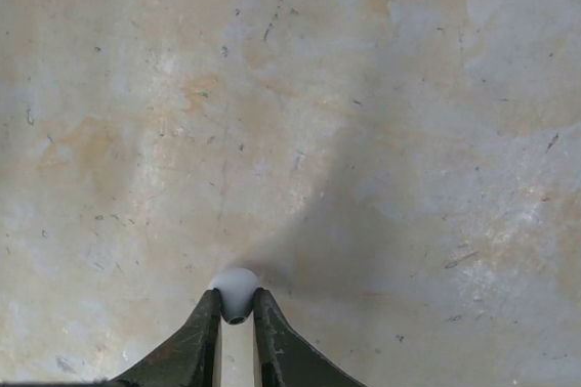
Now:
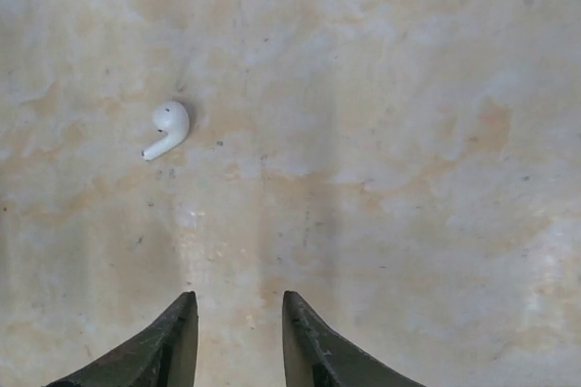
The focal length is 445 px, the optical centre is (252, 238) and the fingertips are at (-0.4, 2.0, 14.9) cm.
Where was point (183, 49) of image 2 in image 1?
out of view
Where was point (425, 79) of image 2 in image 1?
out of view
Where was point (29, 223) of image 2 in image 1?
out of view
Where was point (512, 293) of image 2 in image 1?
[510, 190]
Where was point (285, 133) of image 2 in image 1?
out of view
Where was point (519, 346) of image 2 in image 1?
[485, 261]
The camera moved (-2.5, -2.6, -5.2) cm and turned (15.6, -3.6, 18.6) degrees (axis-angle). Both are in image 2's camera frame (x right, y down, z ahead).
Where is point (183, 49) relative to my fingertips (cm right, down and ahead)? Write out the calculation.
Match in image 1: out of view, so can't triangulate
Estimated depth ~ 20.6 cm
Right of the camera = (x - centre x) * depth / focal length = (183 - 252) * 20.6 / 445 = -3.2 cm
Down from the camera = (y - centre y) * depth / focal length = (49 - 238) * 20.6 / 445 = -8.7 cm
From the fingertips = (right, down, depth) - fingertips = (-3.2, -8.7, 20.6) - (-0.4, 2.0, 14.9) = (-2.8, -10.7, 5.7) cm
If I closed now, would that point be between the fingertips? no
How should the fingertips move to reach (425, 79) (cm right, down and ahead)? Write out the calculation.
Match in image 1: out of view, so can't triangulate
Estimated depth ~ 17.6 cm
Right of the camera = (x - centre x) * depth / focal length = (425 - 252) * 17.6 / 445 = 6.8 cm
Down from the camera = (y - centre y) * depth / focal length = (79 - 238) * 17.6 / 445 = -6.3 cm
From the fingertips = (right, down, depth) - fingertips = (6.8, -6.3, 17.6) - (-0.4, 2.0, 14.9) = (7.2, -8.3, 2.7) cm
If I closed now, would that point be between the fingertips? no
